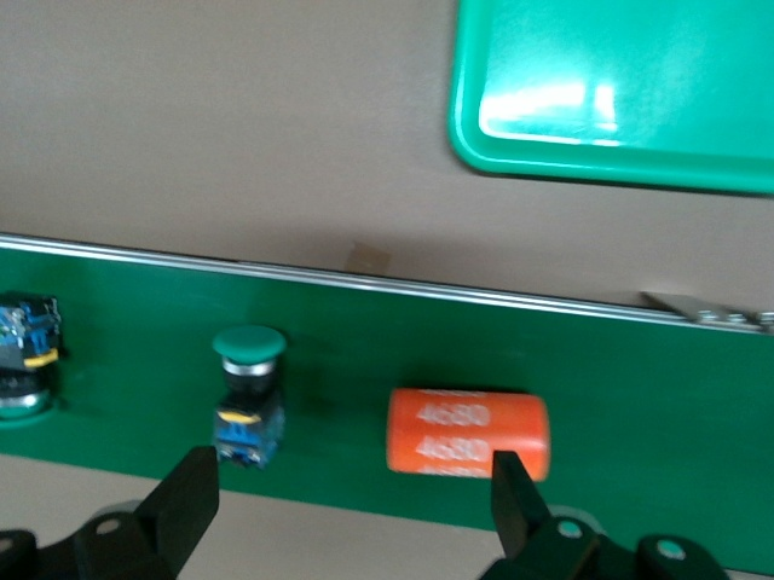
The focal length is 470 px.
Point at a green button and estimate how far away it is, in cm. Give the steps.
Location: (246, 344)
Endpoints: (213, 344), (286, 344)
Size in pixels = 286 − 213 = 73 px
Physical size ≈ 4.0 cm
Distance from the camera = focal length × physical size / size in pixels = 470 × 4.0 / 73 = 25.8 cm
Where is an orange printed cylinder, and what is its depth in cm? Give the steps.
Location: (442, 431)
Endpoints: (389, 429), (548, 438)
Size in pixels = √((548 − 389)² + (438 − 429)²) = 159 px
Physical size ≈ 8.2 cm
Distance from the camera = focal length × physical size / size in pixels = 470 × 8.2 / 159 = 24.2 cm
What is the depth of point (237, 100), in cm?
31.4
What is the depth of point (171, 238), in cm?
34.3
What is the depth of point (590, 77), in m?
0.288
